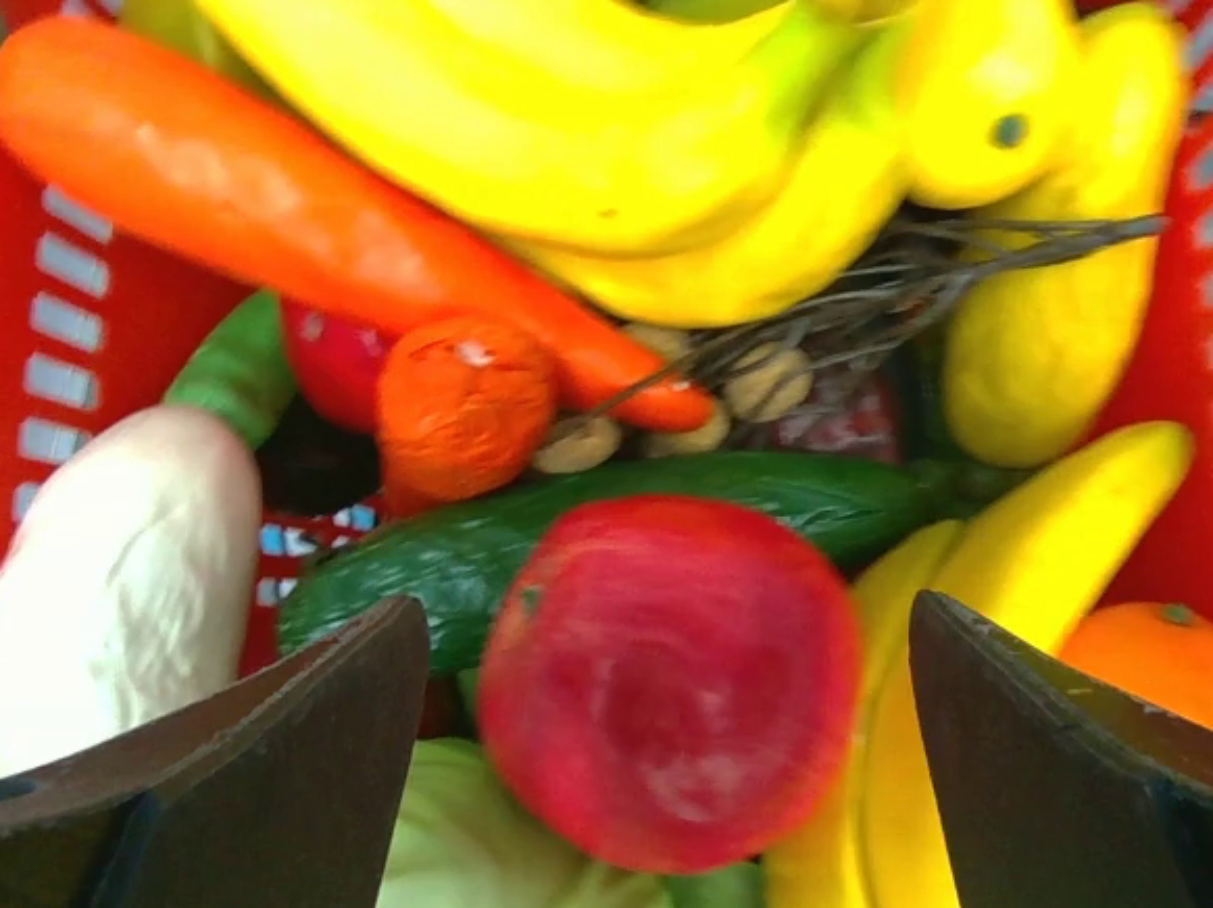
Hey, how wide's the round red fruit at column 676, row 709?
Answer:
approx. 7.1cm
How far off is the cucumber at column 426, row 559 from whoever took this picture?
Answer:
approx. 21.7cm
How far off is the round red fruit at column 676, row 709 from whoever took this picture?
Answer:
approx. 15.6cm
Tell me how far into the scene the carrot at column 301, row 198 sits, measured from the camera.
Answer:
approx. 19.7cm
